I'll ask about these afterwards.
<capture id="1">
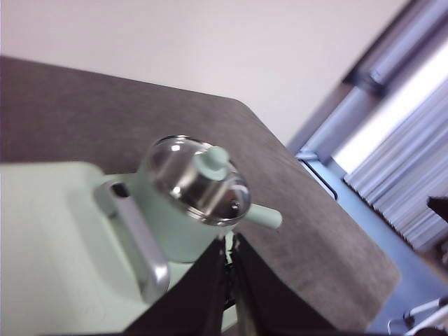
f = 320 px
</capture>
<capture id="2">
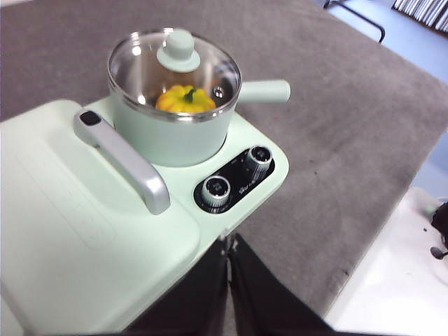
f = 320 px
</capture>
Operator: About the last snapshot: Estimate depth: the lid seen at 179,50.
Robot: The lid seen at 179,50 sits about 34.7 centimeters away.
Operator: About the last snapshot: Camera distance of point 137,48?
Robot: Approximately 38.2 centimeters.
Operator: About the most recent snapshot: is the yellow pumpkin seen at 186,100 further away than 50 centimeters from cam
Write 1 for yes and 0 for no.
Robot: 0
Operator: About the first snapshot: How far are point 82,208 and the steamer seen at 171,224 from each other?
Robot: About 10.1 centimeters, straight-line.
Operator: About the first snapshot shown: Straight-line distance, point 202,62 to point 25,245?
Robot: Estimated: 76.2 centimeters.
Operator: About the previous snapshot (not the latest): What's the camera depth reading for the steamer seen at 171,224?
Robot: 38.0 centimeters.
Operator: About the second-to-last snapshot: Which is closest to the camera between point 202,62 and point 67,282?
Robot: The closer one is point 67,282.
